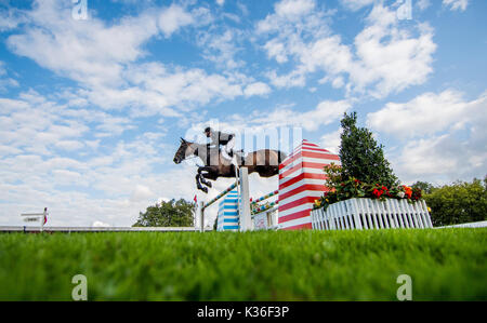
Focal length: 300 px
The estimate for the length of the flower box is 1.61 metres.
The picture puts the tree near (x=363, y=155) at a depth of 4.58 metres.
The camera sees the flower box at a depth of 4.09 metres.
